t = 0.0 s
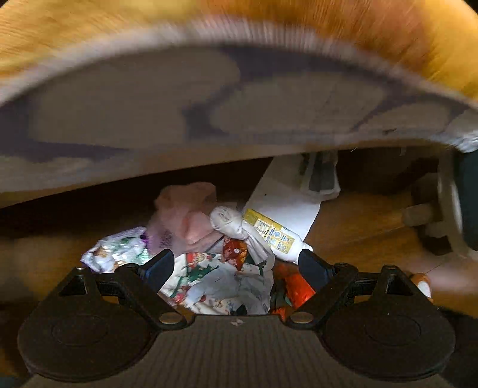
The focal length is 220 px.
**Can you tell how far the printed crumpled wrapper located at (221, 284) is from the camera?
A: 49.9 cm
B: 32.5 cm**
B: 32.5 cm

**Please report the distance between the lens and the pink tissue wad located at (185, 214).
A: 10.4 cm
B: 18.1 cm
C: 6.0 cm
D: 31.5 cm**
D: 31.5 cm

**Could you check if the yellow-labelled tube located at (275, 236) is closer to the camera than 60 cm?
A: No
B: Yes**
B: Yes

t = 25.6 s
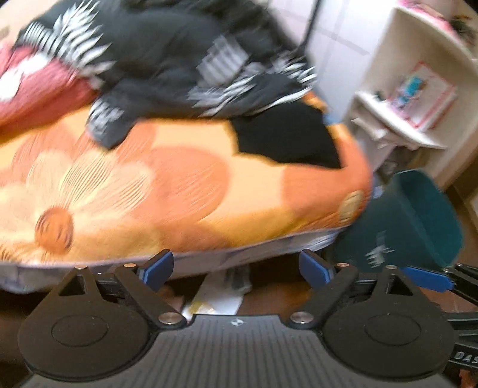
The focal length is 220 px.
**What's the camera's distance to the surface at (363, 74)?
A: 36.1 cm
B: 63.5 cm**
B: 63.5 cm

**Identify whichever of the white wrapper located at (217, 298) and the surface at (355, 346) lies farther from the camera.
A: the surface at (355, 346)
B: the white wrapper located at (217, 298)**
B: the white wrapper located at (217, 298)

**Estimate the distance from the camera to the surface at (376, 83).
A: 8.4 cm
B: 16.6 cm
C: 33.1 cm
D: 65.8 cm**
D: 65.8 cm

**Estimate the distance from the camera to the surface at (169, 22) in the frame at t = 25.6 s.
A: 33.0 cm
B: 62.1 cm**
A: 33.0 cm

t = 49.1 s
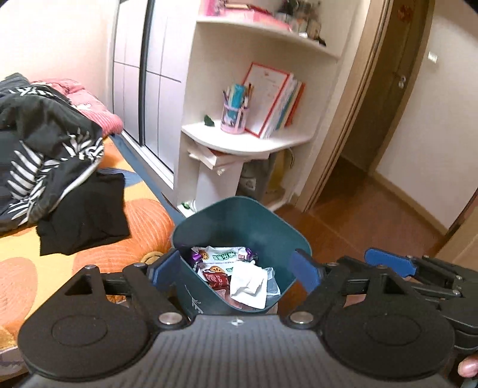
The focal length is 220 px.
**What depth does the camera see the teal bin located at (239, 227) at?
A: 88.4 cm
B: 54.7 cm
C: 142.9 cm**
B: 54.7 cm

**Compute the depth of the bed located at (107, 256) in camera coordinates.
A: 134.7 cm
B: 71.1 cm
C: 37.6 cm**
C: 37.6 cm

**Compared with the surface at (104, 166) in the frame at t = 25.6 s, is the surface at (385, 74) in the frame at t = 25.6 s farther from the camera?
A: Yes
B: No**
A: Yes

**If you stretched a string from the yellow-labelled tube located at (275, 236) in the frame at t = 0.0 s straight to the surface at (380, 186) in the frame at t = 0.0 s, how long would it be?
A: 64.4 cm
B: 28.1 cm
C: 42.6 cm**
B: 28.1 cm

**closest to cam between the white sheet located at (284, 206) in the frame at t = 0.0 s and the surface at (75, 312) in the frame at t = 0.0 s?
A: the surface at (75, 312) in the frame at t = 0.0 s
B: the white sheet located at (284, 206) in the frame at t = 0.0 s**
A: the surface at (75, 312) in the frame at t = 0.0 s

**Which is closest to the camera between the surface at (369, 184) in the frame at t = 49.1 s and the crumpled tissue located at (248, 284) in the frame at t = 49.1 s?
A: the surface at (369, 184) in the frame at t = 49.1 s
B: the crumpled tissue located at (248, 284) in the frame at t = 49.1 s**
B: the crumpled tissue located at (248, 284) in the frame at t = 49.1 s

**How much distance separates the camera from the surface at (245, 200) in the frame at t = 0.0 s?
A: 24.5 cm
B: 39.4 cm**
B: 39.4 cm

